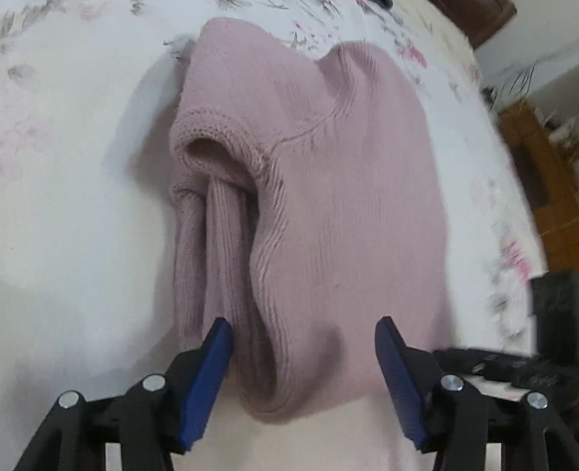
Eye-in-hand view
Query: Is the surface at x=73, y=119 less than 0.2 metres from the camera? Write 1 for yes and 0 for no.
Result: 1
Query: Order the surface at x=499, y=122 and the surface at x=184, y=202 by distance to the camera: which is closest?
Result: The nearer one is the surface at x=184, y=202.
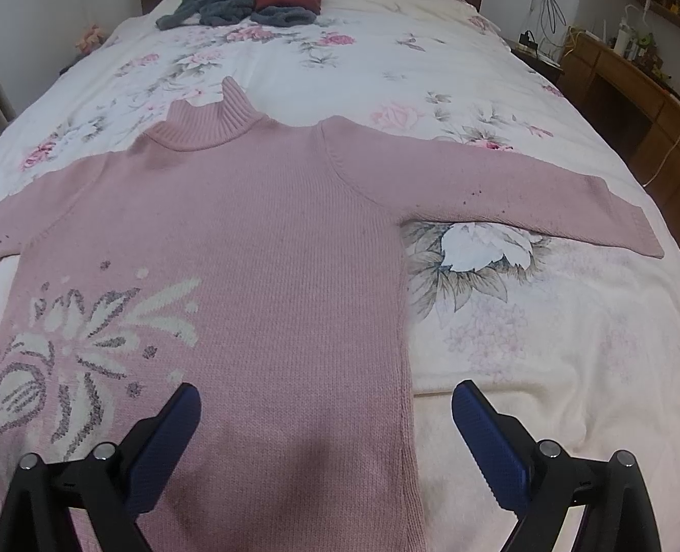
Query: Is the surface at x=116, y=250 less than 0.2 metres from the camera? Write 1 for yes and 0 for no.
Result: 0
Query: Order the surface at x=306, y=50 and the surface at x=419, y=275 by distance to the camera: which is closest?
Result: The nearer one is the surface at x=419, y=275.
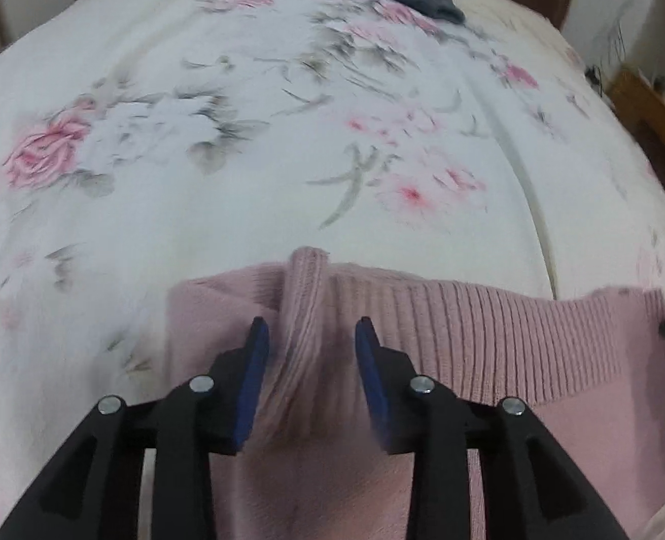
Query: Is the surface at x=391, y=131 less than 0.45 metres from the camera? Write 1 for yes and 0 for no.
Result: 1
Query: Order the surface at x=136, y=269 and the surface at x=99, y=58 by distance to the camera: which is closest?
Result: The nearer one is the surface at x=136, y=269.
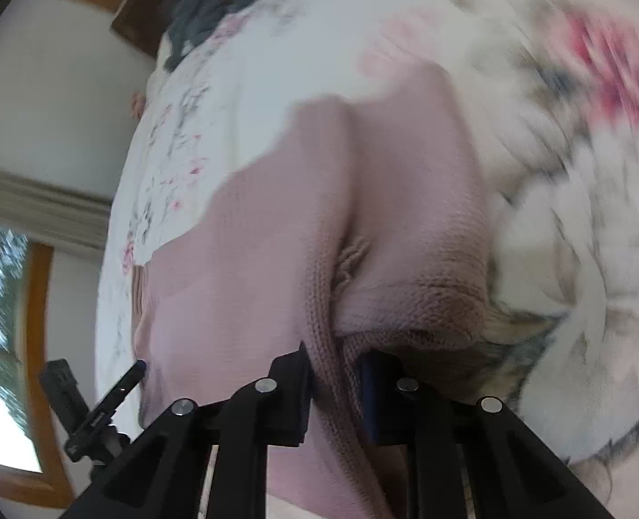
Query: Is the surface at x=287, y=195 less than 0.38 metres from the camera? Write 1 for yes and 0 for no.
Result: 1
Query: Order the surface at x=315, y=395 and the surface at x=167, y=179 by distance to the camera: which is closest?
Result: The nearer one is the surface at x=315, y=395.
